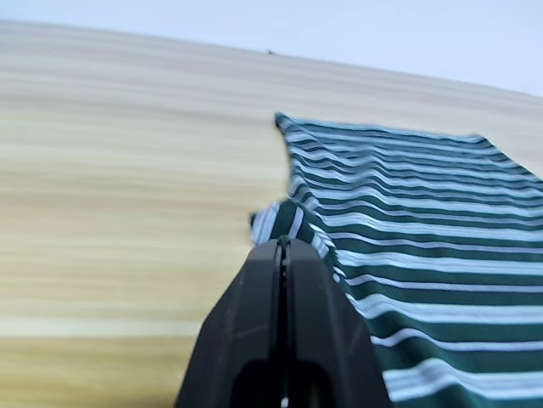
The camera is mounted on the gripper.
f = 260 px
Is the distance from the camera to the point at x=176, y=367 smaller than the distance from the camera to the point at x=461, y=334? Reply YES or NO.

YES

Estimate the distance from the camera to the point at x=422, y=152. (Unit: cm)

Maybe 32.9 centimetres.

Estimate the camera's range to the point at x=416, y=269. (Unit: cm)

Depth: 16.9 centimetres.

